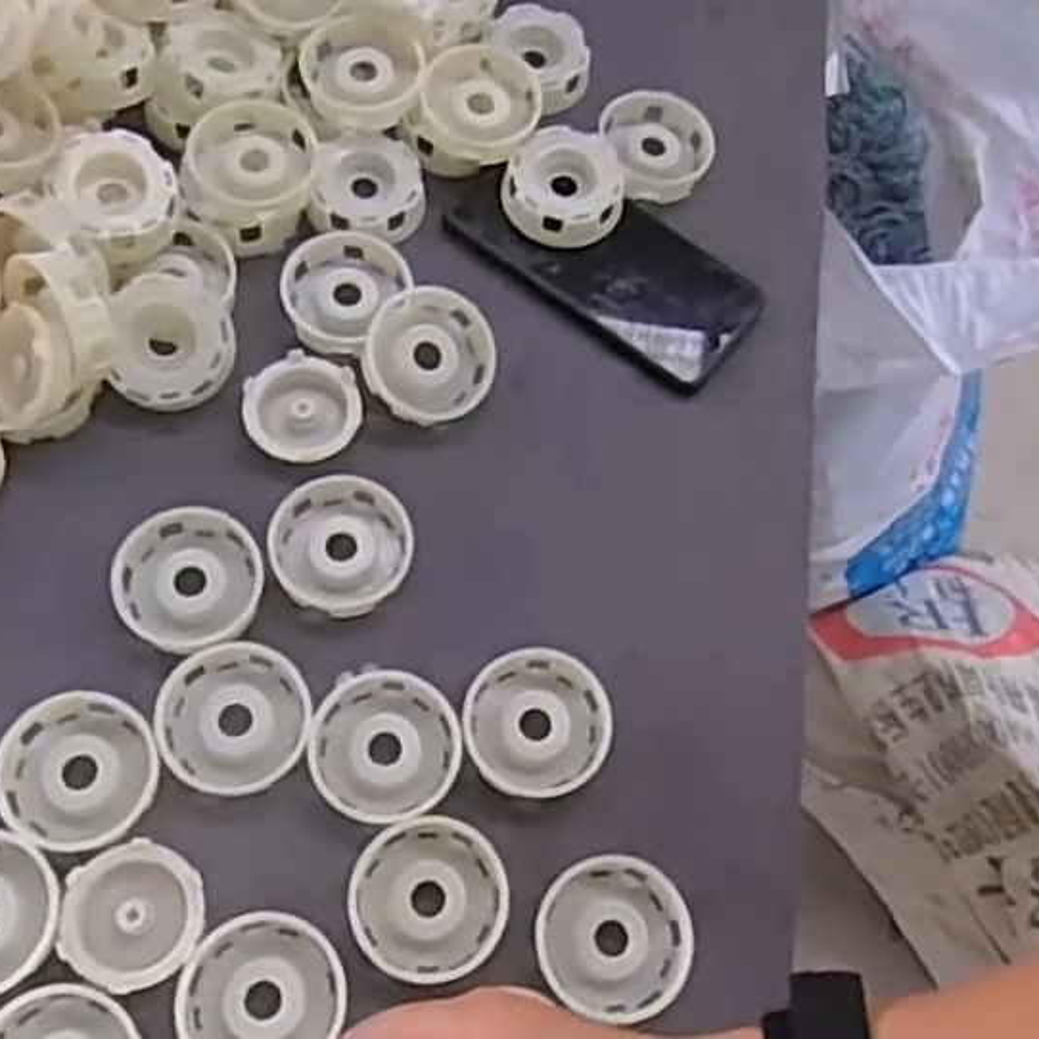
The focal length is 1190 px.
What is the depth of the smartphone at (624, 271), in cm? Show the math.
Edges: (473, 178), (729, 355)
Actual size parallel to the image plane: about 15.7 cm
Size in pixels = sqrt((729 - 473)^2 + (355 - 178)^2) = 311 px
Depth = focal length * actual size / size in pixels = 1190 * 15.7 / 311 = 60.1 cm
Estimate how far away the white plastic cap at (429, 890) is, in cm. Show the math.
Edges: (428, 815), (428, 985)
Actual size parallel to the image plane: about 6.9 cm
Size in pixels = 985 - 815 = 170 px
Depth = focal length * actual size / size in pixels = 1190 * 6.9 / 170 = 48.3 cm
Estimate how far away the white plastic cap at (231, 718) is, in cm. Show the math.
Edges: (153, 718), (310, 718)
Actual size parallel to the image plane: about 6.5 cm
Size in pixels = 310 - 153 = 157 px
Depth = focal length * actual size / size in pixels = 1190 * 6.5 / 157 = 49.3 cm
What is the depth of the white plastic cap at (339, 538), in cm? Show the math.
Edges: (265, 545), (414, 545)
Actual size parallel to the image plane: about 6.7 cm
Size in pixels = 414 - 265 = 149 px
Depth = focal length * actual size / size in pixels = 1190 * 6.7 / 149 = 53.5 cm
